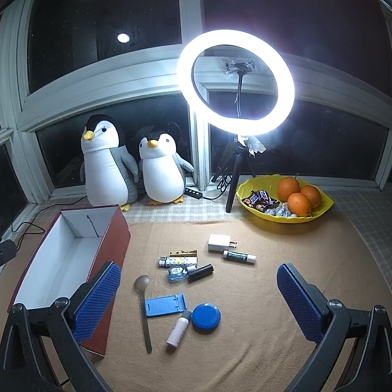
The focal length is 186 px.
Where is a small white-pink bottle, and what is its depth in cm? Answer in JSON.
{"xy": [179, 330], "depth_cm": 26.2}
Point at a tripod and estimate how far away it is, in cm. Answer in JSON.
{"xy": [235, 176], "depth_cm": 49.3}
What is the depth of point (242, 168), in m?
0.632
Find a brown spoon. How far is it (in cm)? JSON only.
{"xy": [144, 304], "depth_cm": 31.2}
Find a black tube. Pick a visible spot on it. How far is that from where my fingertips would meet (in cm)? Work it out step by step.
Where the fingertips would meet: pixel (199, 260), depth ≈ 12.9 cm
Black tube: pixel (201, 273), depth ≈ 35.8 cm
Ahead = object depth − fingertip depth = 35.8 − 12.9 = 22.9 cm
Right of the fingertips ≈ 0.6 cm
Down from the fingertips ≈ 9.2 cm
Distance = √(ahead² + right² + down²) = √(22.9² + 0.6² + 9.2²) = 24.7 cm
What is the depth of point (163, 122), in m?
0.532
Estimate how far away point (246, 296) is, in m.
0.322
